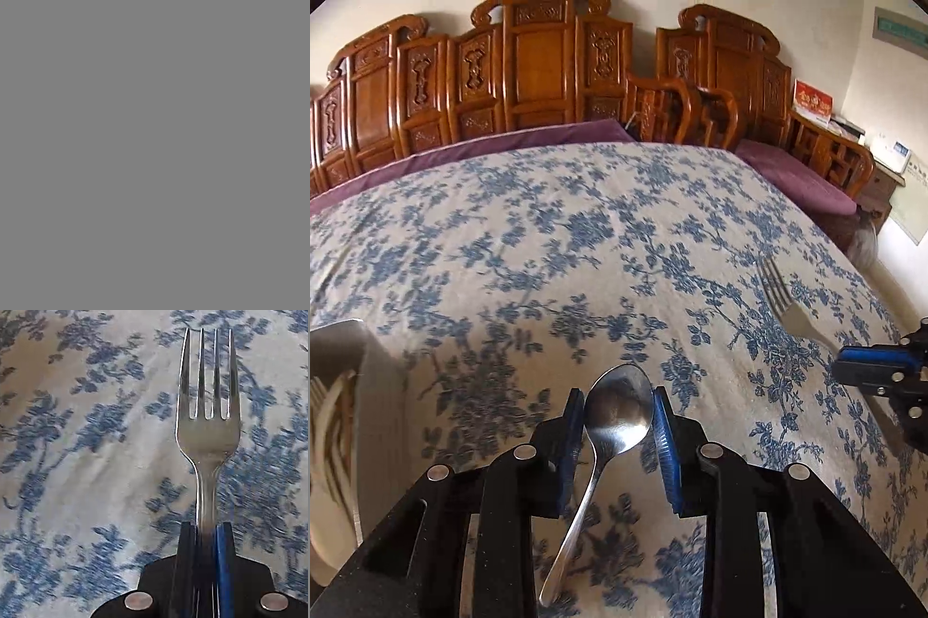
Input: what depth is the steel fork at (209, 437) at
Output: roughly 147 mm
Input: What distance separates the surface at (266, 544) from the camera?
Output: roughly 171 mm
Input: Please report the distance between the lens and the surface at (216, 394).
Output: roughly 153 mm
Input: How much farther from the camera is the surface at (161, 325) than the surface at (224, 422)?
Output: roughly 93 mm
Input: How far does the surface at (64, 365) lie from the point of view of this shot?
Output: roughly 231 mm
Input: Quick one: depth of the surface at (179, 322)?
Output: roughly 243 mm
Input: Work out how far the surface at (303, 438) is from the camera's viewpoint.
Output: roughly 196 mm
